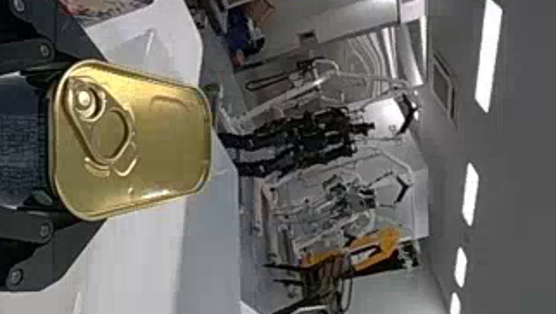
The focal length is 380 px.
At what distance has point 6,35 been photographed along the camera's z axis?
0.11m

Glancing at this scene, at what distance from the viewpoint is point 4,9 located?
0.10 meters

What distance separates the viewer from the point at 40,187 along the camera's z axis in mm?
112

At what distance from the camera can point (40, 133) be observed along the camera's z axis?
11.0 cm

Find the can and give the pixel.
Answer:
[133, 140]

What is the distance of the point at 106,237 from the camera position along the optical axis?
0.40m
